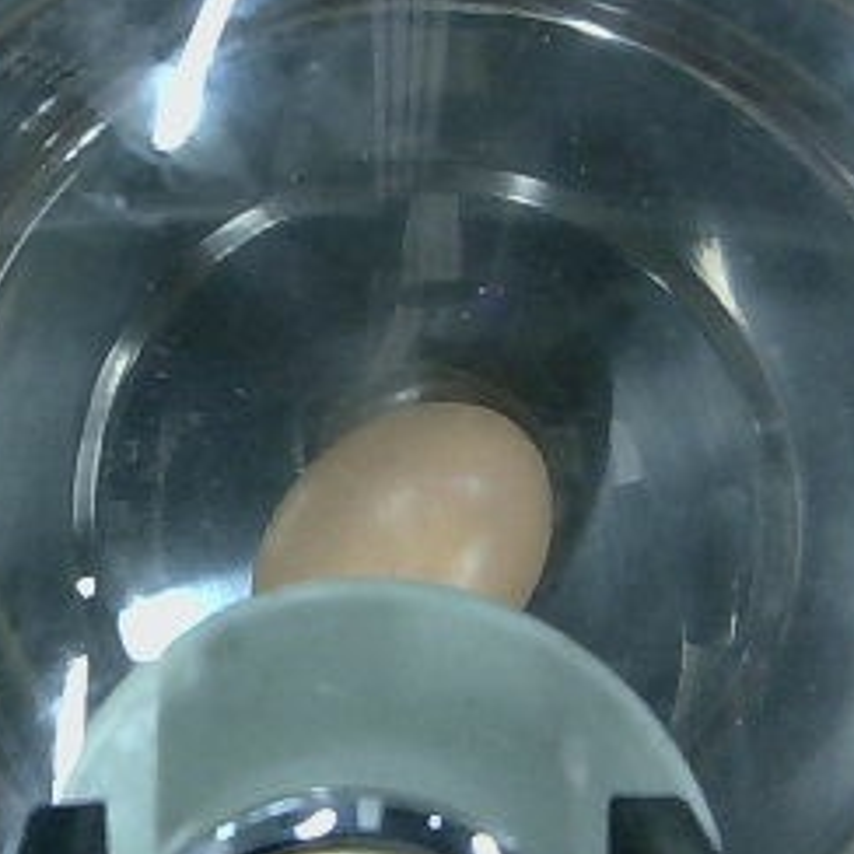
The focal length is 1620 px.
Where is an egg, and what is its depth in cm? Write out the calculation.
Location: (432, 495)
Endpoints: (287, 491), (552, 509)
Apparent size = sqrt((552 - 287)^2 + (509 - 491)^2) = 266 px
Real size ≈ 4.9 cm
Distance = focal length * real size / apparent size = 1620 * 4.9 / 266 = 29.8 cm
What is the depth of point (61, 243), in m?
0.28
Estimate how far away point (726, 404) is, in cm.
29.8
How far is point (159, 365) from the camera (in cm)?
30.3
